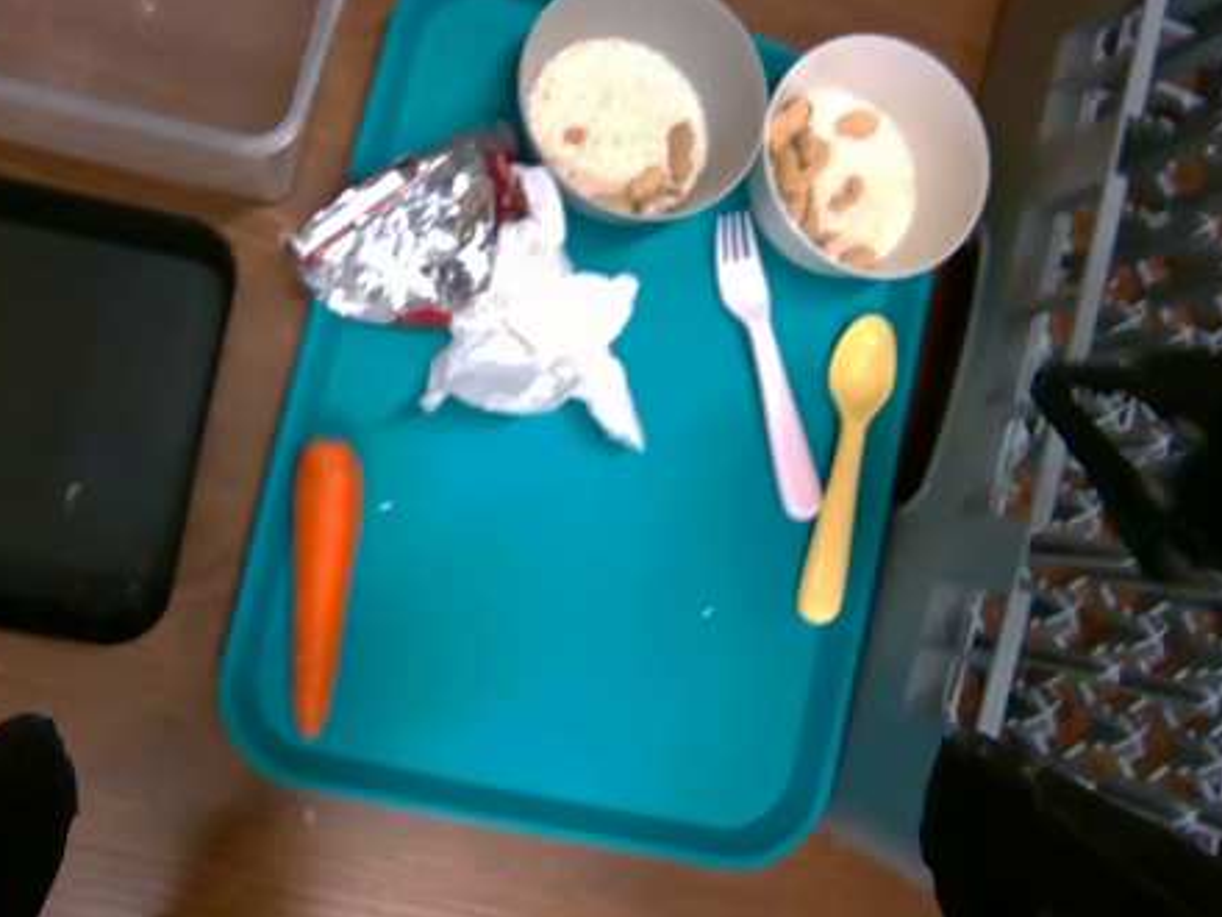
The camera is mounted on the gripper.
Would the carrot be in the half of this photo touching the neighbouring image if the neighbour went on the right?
no

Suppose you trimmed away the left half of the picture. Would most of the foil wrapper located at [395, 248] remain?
no

